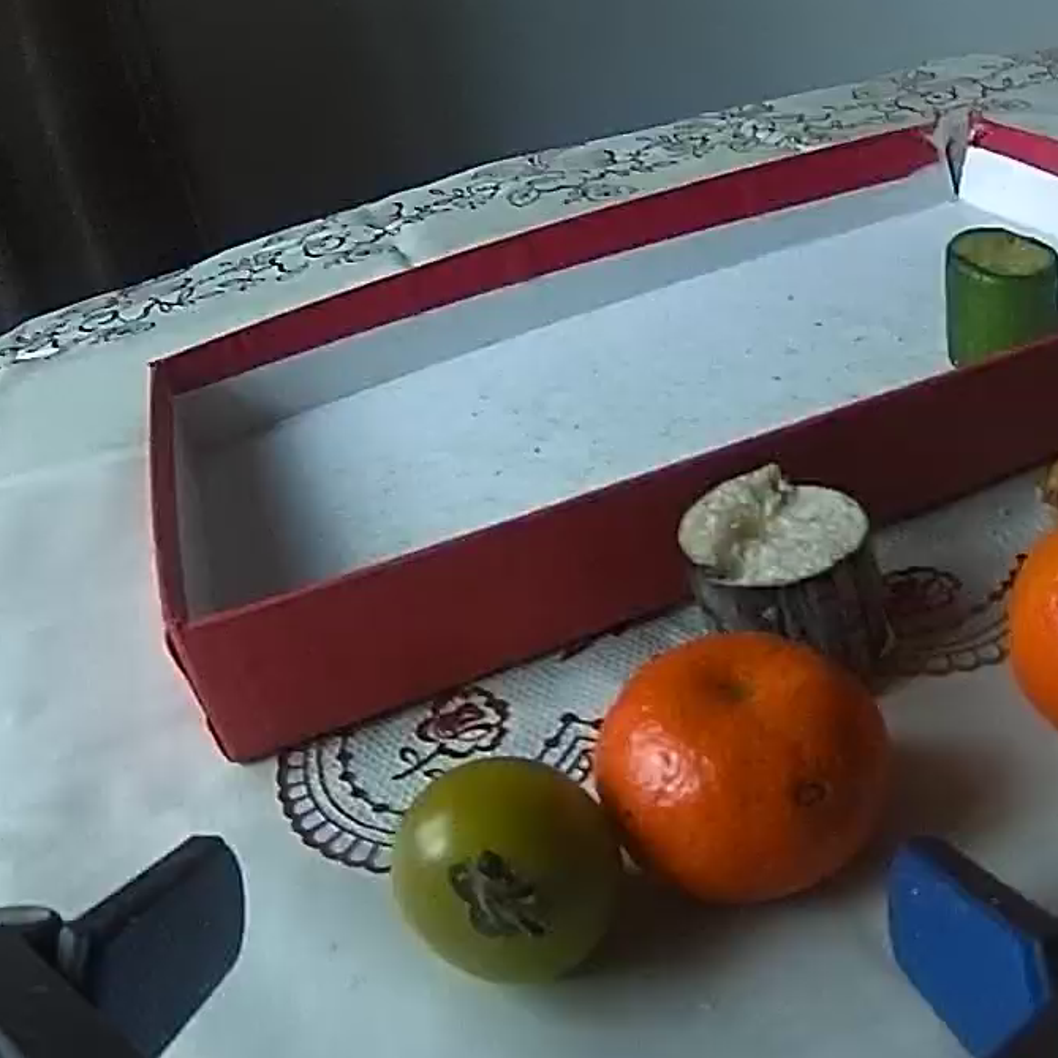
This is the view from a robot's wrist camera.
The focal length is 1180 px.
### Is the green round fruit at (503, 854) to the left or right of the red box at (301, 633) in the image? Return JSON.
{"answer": "right"}

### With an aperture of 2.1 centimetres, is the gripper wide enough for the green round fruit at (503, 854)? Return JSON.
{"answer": false}

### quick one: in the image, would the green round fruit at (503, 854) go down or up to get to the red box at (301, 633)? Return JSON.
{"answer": "up"}

